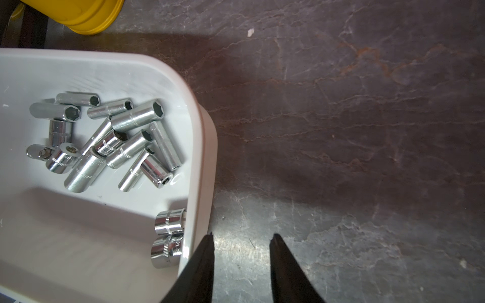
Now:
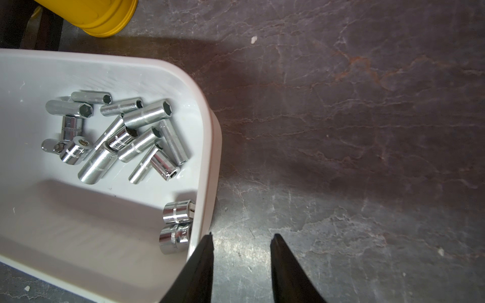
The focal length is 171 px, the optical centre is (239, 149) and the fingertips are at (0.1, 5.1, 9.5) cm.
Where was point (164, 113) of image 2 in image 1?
[154, 115]
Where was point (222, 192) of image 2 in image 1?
[219, 199]
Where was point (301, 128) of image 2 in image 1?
[304, 128]
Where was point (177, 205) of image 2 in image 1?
[170, 214]
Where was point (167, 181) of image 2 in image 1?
[159, 188]
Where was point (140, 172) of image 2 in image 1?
[131, 179]
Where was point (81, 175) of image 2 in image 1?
[68, 183]
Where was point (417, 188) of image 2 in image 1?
[435, 193]
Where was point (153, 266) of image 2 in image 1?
[145, 282]
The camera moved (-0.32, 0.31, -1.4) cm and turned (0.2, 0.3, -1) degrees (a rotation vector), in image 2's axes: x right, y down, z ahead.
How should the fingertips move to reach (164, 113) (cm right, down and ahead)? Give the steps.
Match in image 1: (154, 115)
Lens distortion: small
Corrected for the turn = (154, 115) rotated by (-0.2, -0.3, 1) degrees = (154, 114)
Parallax in x = 154 - 164 = -10 px
Pixels from centre = 154 - 239 = -85 px
Depth = (focal length * move right - pixels from centre * move ahead) / parallax = (171 * (-0.32) - (-85) * (-1.4)) / (-10) = (-54.72 - 119) / (-10) = -173.72 / (-10) = 17.4 cm
Right of the camera ~ -7.7 cm
Down from the camera ~ -3.4 cm
Offset = (right, down, depth) - fingertips = (-7.7, -3.4, 17.4) - (0.1, 5.1, 9.5) = (-7.8, -8.5, 7.9) cm
Between the fingers? no
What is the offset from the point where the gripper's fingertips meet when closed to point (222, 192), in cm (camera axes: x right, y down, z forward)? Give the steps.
Match in image 1: (219, 199)
Lens distortion: small
Corrected for the turn = (219, 199) rotated by (-0.2, -0.3, 1) degrees = (217, 199)
Parallax in y = 199 - 192 = 7 px, too small to triangulate
Depth ~ 17.3 cm
Right of the camera ~ -1.7 cm
Down from the camera ~ 4.1 cm
Offset = (right, down, depth) - fingertips = (-1.7, 4.1, 17.3) - (0.1, 5.1, 9.5) = (-1.8, -1.0, 7.8) cm
Between the fingers? no
